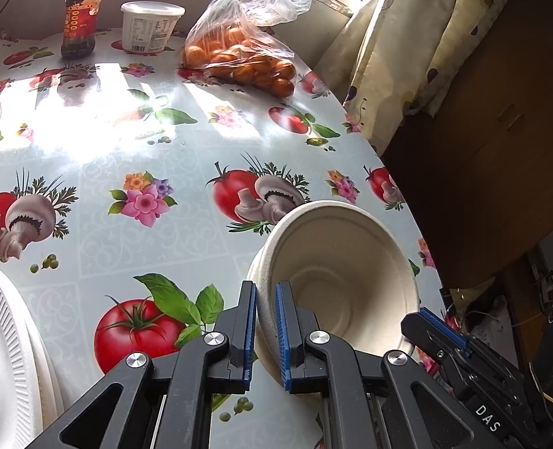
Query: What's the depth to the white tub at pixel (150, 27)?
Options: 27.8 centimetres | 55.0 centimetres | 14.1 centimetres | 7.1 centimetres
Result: 27.8 centimetres
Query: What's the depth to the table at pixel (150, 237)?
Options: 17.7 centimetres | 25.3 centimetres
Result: 17.7 centimetres
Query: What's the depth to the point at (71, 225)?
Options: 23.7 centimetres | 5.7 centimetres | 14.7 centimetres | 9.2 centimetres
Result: 14.7 centimetres
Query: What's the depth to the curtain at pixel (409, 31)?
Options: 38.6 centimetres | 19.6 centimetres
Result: 38.6 centimetres
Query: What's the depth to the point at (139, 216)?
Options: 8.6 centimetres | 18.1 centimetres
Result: 18.1 centimetres
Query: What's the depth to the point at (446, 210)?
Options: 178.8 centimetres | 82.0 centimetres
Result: 82.0 centimetres
